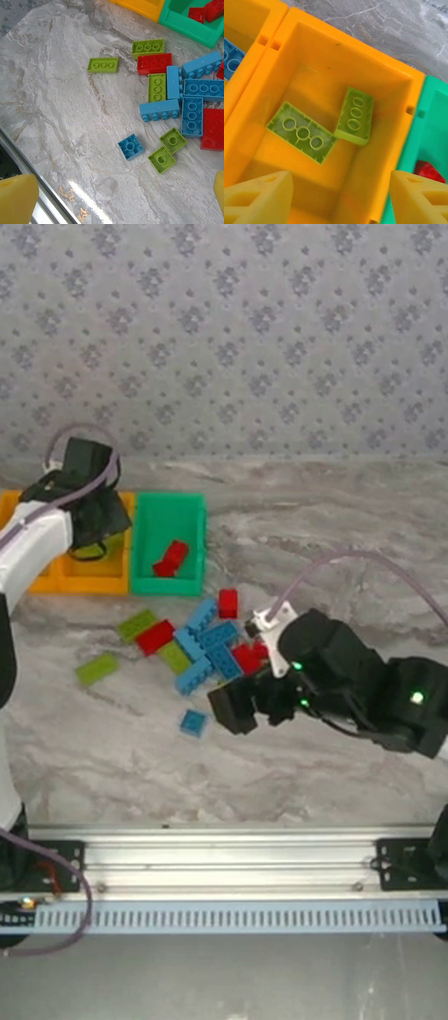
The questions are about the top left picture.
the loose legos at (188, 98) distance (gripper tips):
23.9cm.
